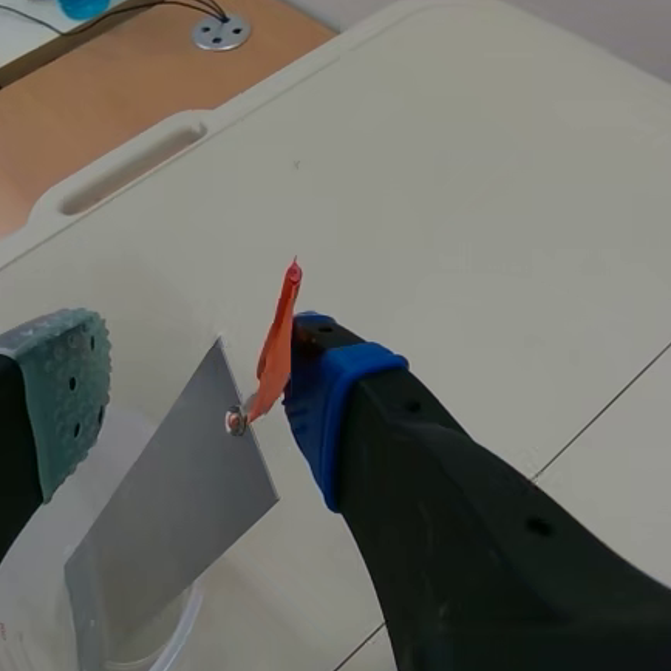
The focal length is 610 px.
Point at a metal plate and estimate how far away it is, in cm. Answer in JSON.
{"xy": [212, 33], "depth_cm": 77.5}
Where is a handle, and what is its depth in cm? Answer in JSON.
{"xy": [181, 130], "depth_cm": 38.4}
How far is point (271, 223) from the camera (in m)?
0.329
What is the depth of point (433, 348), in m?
0.281
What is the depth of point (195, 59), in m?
0.753
